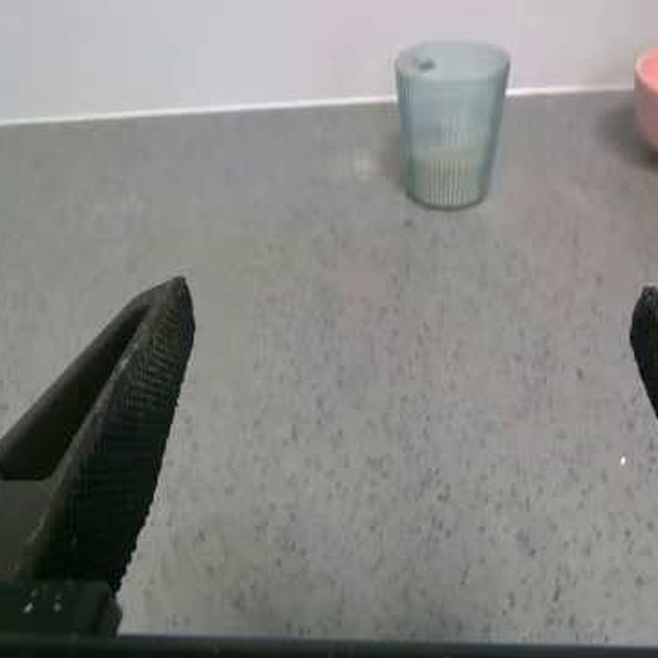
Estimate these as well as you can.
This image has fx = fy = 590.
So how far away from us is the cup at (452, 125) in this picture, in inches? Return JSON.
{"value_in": 16.9}
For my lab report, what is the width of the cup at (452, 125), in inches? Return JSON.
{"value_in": 2.9}
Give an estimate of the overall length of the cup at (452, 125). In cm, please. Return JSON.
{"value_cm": 13.5}
